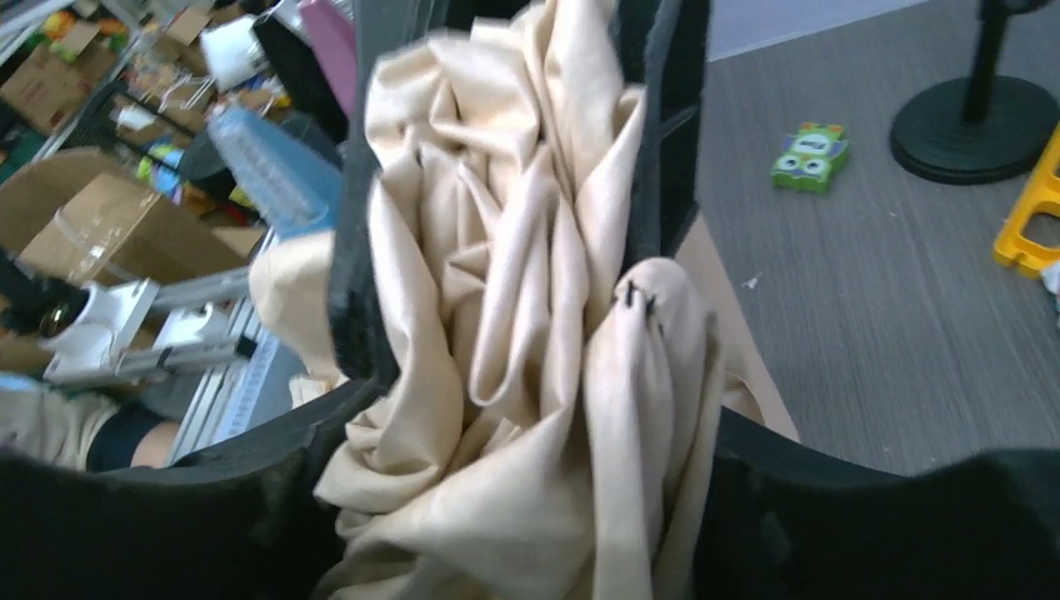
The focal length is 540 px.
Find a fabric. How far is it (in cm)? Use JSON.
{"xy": [513, 481], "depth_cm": 6.1}
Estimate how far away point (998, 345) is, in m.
0.373
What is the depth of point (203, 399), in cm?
70.7
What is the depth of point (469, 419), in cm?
7.1
